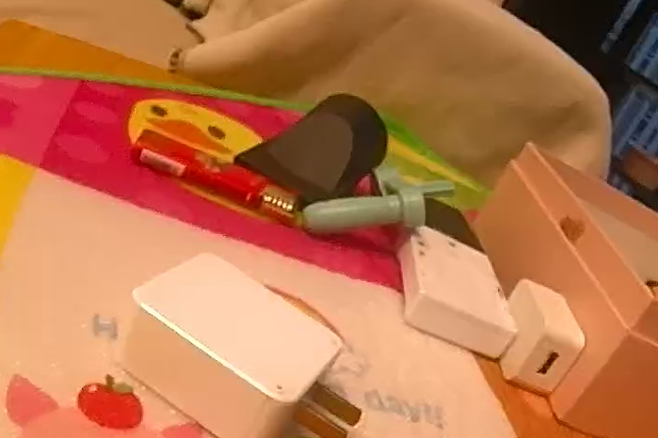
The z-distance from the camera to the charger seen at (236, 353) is eighteen centimetres.
